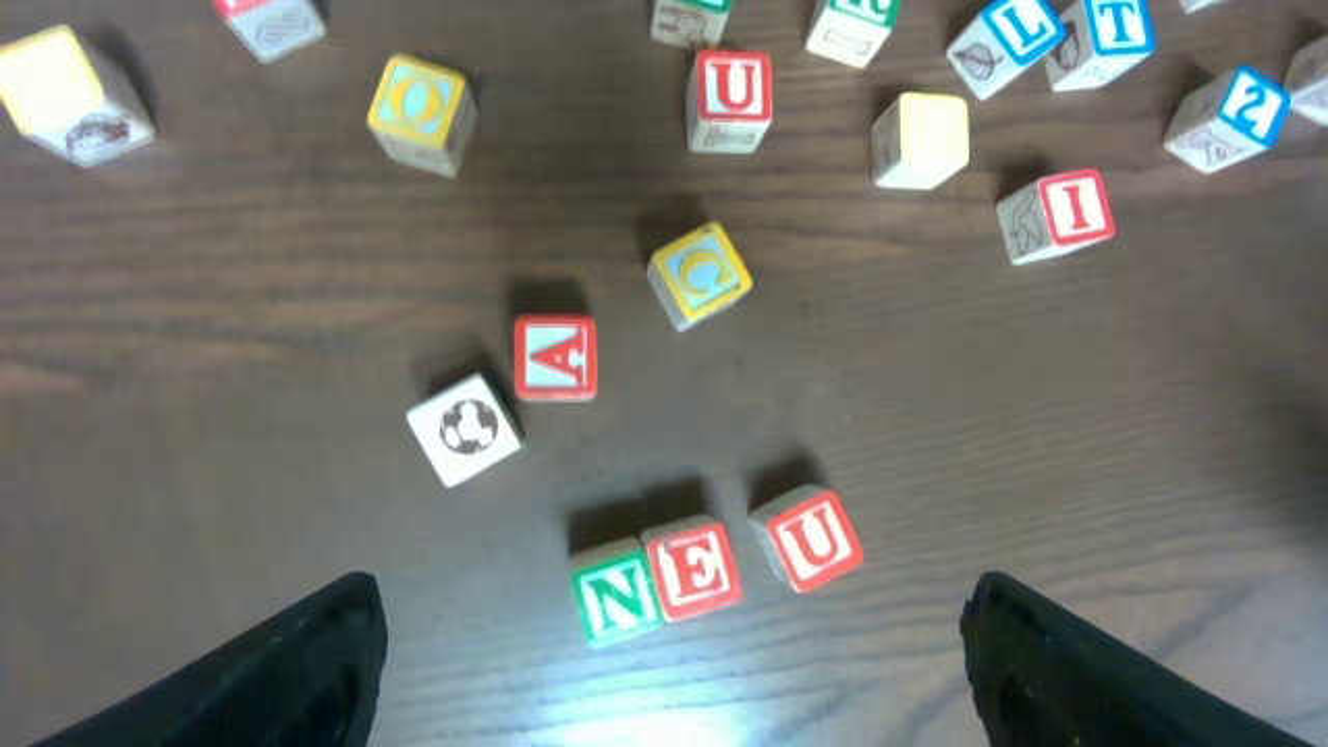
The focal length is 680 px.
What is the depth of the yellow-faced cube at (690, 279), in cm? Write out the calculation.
True size ≈ 3.4 cm
Endpoints: (659, 296), (738, 254)
Size in the image = √((738 - 659)² + (296 - 254)²) = 89 px
Depth = focal length × true size / size in the image = 680 × 3.4 / 89 = 26.0 cm
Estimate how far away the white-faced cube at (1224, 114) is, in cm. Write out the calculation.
True size ≈ 3.7 cm
Endpoints: (1210, 86), (1246, 159)
Size in the image = √((1246 - 1210)² + (159 - 86)²) = 81 px
Depth = focal length × true size / size in the image = 680 × 3.7 / 81 = 31.1 cm
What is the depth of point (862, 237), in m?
0.302
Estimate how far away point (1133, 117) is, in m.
0.326
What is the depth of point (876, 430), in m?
0.295
